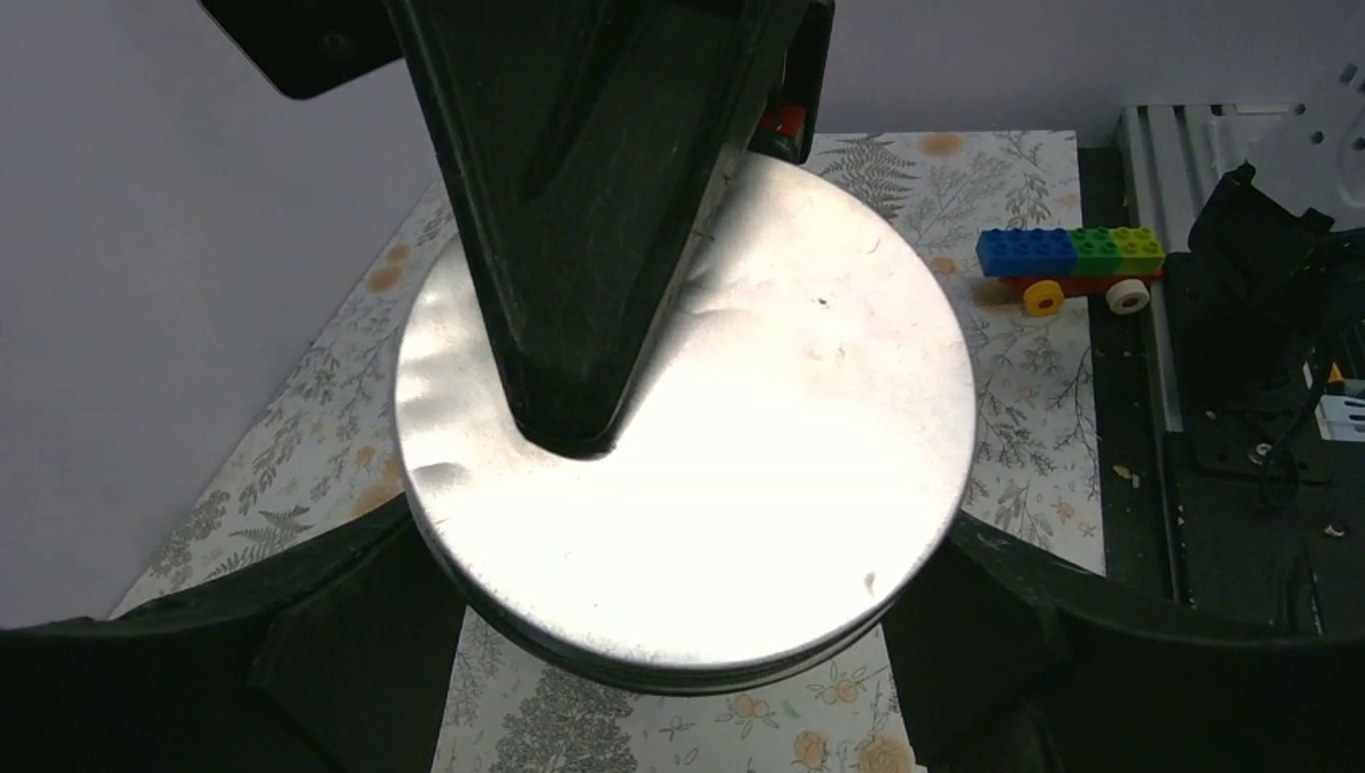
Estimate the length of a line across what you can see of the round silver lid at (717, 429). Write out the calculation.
Actual size ≈ 7.6 cm
Edge pixels: (416, 518), (968, 356)
Size in pixels = √((968 - 416)² + (518 - 356)²) = 575 px
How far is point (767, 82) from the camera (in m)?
0.095
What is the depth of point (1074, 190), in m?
0.615
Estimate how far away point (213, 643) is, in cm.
6.2
